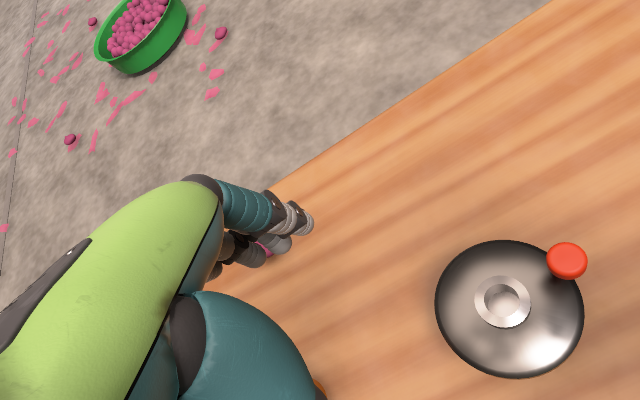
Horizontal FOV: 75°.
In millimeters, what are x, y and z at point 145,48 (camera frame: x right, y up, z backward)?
(-1056, 917, -2525)

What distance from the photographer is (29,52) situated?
3.879 m

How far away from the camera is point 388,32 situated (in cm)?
182.1

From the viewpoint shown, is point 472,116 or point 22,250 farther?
point 22,250

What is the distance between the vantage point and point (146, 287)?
8.9 centimetres

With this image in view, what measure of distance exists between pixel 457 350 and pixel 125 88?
286.6 centimetres

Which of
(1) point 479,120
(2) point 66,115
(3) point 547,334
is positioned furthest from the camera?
(2) point 66,115

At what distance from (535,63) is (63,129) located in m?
3.136

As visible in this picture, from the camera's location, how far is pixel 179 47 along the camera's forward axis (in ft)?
8.599

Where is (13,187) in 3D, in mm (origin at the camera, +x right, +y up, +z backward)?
(-2099, 86, -2857)

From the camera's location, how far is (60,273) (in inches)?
3.58

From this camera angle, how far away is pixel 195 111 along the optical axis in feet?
7.354

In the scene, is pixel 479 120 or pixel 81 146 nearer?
pixel 479 120

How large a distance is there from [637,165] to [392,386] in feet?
1.106

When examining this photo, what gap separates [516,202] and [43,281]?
1.519ft

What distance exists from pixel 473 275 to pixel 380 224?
0.163 meters

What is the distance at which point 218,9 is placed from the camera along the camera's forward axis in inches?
102.29

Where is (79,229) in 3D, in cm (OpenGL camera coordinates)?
(-131.0, -16.1, -227.2)

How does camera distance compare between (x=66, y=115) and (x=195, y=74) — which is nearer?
(x=195, y=74)

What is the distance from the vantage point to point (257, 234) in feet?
0.600

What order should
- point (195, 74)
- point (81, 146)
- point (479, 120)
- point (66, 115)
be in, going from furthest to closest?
point (66, 115) → point (81, 146) → point (195, 74) → point (479, 120)

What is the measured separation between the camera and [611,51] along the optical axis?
19.09 inches
